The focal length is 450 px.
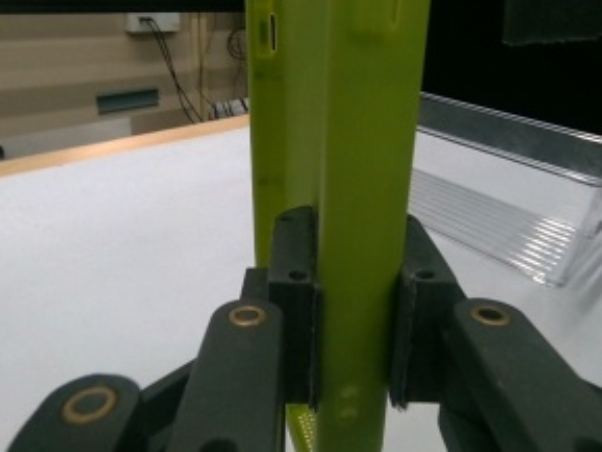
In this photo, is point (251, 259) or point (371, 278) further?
point (251, 259)

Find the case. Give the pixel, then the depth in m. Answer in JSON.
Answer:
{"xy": [344, 157], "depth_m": 0.063}

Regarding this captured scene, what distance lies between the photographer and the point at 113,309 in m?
0.241

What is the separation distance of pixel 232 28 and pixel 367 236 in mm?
1735

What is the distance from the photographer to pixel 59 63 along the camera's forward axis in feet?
4.244

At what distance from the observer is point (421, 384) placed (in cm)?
7.5

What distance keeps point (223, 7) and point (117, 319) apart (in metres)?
1.248

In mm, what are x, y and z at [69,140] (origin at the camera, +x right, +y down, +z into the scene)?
(-764, -282, 1476)

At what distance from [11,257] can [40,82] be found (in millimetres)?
1240

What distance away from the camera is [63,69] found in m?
1.310

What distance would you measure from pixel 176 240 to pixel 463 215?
20.1 cm

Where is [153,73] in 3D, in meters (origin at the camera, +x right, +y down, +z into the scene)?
(-0.496, -0.510, 1.501)

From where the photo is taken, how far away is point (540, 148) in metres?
0.347

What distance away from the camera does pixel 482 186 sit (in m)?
0.306

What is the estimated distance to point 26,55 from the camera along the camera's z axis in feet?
4.025

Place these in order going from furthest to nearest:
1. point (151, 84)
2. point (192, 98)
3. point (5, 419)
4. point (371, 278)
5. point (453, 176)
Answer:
point (192, 98) > point (151, 84) > point (453, 176) > point (5, 419) > point (371, 278)

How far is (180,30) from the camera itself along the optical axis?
1.493 metres

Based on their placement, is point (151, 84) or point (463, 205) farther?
point (151, 84)
